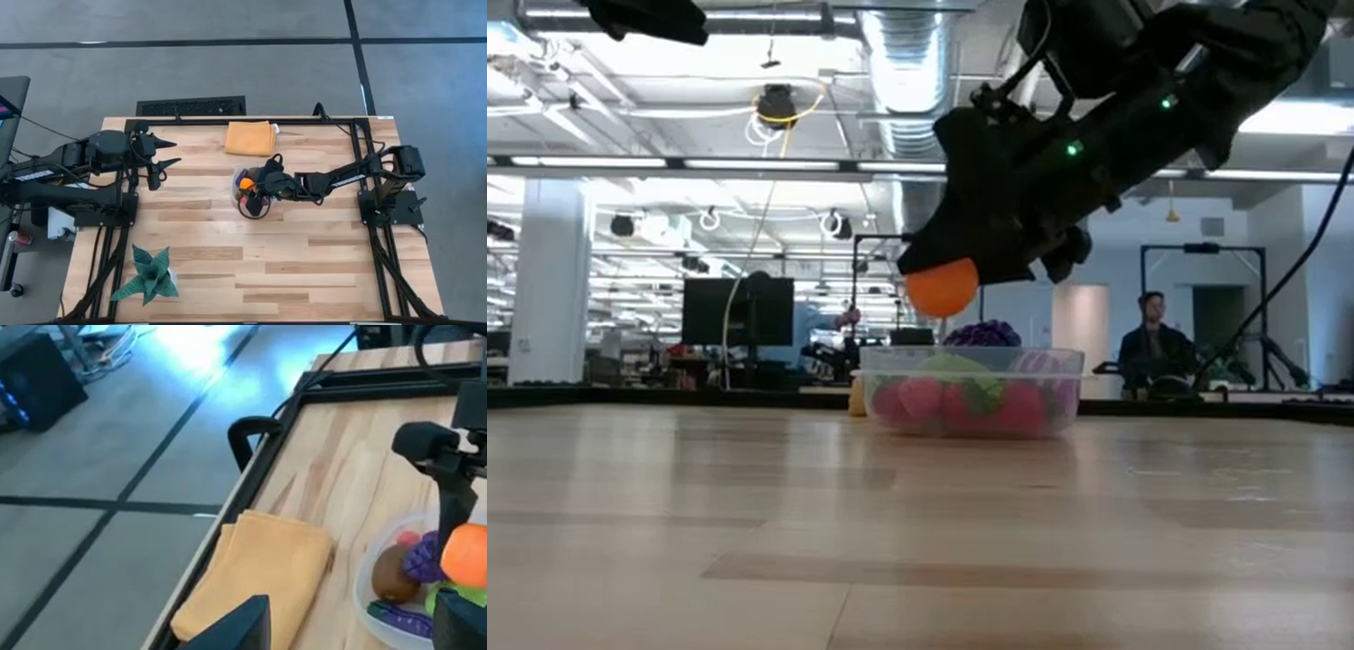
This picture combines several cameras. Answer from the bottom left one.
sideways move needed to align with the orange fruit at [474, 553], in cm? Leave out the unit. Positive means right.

11.7

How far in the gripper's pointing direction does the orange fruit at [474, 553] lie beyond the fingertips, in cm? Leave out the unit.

21.9

